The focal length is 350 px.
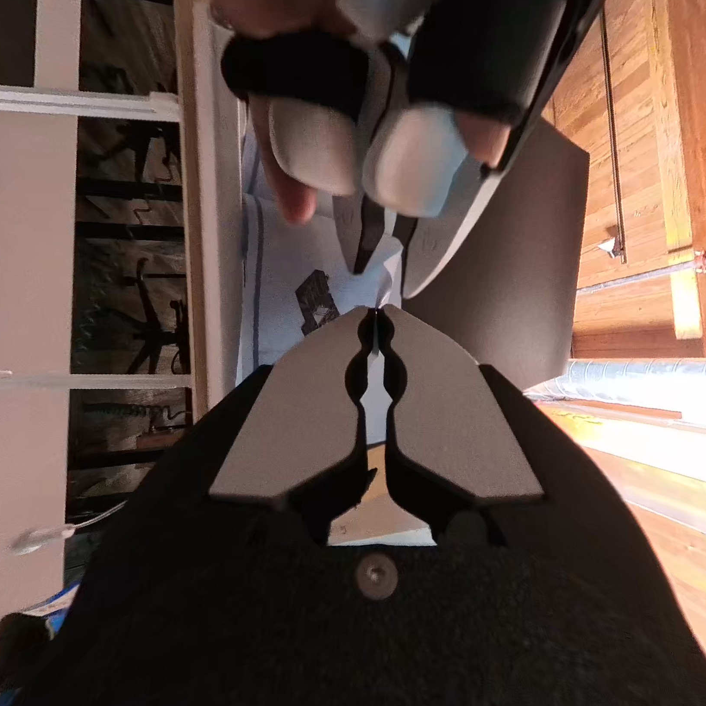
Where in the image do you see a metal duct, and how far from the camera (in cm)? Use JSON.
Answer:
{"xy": [679, 374], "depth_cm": 149.6}

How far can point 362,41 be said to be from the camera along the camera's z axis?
0.372ft

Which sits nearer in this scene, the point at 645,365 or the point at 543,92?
the point at 543,92

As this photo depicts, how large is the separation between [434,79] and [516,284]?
287 millimetres

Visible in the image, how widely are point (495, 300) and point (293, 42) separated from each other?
263 millimetres

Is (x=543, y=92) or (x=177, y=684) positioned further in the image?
(x=543, y=92)

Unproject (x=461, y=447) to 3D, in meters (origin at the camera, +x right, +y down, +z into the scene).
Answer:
(0.023, 0.019, 0.073)

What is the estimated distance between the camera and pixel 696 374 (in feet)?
4.694

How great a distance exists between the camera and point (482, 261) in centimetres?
29.1

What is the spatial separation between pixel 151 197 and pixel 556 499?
1991 mm

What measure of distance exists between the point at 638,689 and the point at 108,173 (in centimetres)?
249.9

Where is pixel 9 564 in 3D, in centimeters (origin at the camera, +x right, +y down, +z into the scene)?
(-24.7, 15.1, 28.3)

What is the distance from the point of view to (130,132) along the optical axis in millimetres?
1848

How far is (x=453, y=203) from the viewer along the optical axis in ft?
0.386

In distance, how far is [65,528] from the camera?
312mm

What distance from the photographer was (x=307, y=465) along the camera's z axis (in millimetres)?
71

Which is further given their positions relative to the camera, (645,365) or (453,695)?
(645,365)

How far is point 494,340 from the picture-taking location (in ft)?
1.059
